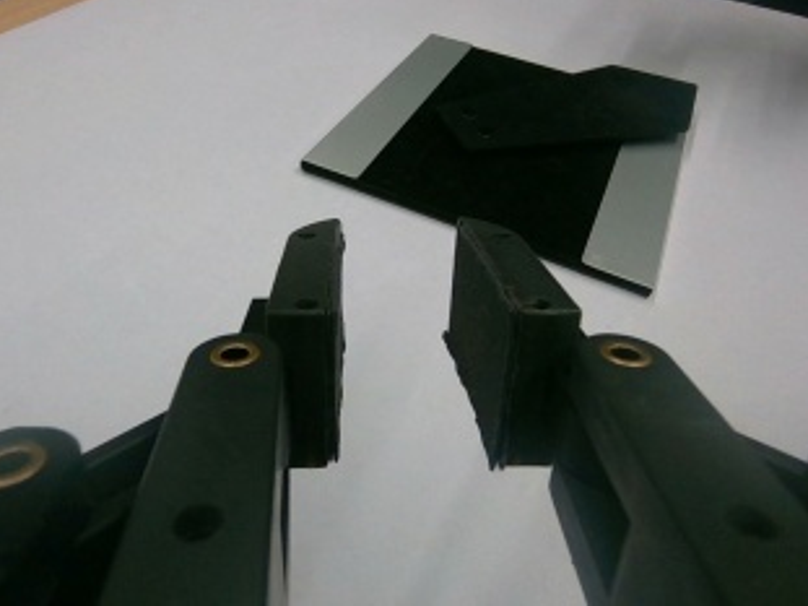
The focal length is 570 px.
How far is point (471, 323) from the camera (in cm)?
10.1
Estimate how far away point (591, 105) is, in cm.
30.2
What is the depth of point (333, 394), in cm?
8.4
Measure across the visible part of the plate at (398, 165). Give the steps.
Physical span: about 16.1 cm
Edge pixels: (380, 83), (673, 191)
Span in pixels = sqrt((673 - 380)^2 + (191 - 83)^2) = 312 px
